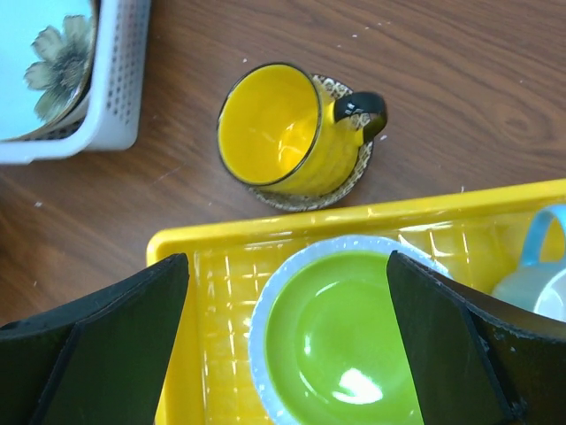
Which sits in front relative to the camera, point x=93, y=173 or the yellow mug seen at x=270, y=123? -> Between point x=93, y=173 and the yellow mug seen at x=270, y=123, the lens is nearest to the yellow mug seen at x=270, y=123.
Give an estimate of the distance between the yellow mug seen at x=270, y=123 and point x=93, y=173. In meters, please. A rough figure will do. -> Taking depth into account, the yellow mug seen at x=270, y=123 and point x=93, y=173 are 0.22 meters apart.
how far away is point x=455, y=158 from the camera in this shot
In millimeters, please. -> Point x=455, y=158 sits 318 millimeters from the camera.
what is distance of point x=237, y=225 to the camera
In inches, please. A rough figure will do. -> In camera coordinates, point x=237, y=225 has a depth of 11 inches.
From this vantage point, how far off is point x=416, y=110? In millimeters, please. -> Measured from the camera, point x=416, y=110 is 329 millimeters away.
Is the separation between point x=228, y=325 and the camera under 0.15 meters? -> no
